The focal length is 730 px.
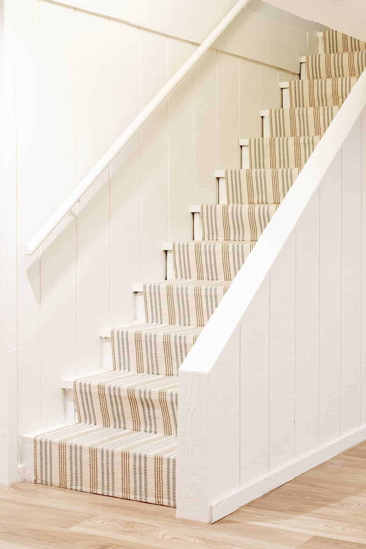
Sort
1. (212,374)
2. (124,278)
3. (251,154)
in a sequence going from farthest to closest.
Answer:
(251,154), (124,278), (212,374)

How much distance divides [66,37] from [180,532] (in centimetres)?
202

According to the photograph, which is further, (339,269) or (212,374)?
(339,269)

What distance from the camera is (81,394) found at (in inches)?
117

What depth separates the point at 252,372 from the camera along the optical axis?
8.30ft

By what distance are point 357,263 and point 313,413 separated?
0.79 m

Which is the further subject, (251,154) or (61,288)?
(251,154)

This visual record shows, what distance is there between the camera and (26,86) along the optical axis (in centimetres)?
286

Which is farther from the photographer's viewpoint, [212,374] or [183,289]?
[183,289]

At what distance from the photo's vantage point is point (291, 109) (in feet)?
13.8

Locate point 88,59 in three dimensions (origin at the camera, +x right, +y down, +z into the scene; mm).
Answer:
(-410, -937, 3188)

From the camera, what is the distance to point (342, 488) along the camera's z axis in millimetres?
2656

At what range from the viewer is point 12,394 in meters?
2.78

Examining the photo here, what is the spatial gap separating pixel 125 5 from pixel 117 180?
813 millimetres

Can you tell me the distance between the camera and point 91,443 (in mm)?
2697

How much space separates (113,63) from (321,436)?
6.16 ft

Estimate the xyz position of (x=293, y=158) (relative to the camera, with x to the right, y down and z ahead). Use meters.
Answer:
(0.61, -0.64, 4.04)

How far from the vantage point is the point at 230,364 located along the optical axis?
2400 millimetres

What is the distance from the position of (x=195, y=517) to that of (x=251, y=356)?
0.56 meters

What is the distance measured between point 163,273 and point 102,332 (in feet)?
1.84

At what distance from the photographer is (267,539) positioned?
7.18 ft

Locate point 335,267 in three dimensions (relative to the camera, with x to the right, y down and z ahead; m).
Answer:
(0.66, -0.03, 3.18)

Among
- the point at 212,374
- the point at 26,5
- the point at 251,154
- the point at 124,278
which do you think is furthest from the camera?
the point at 251,154
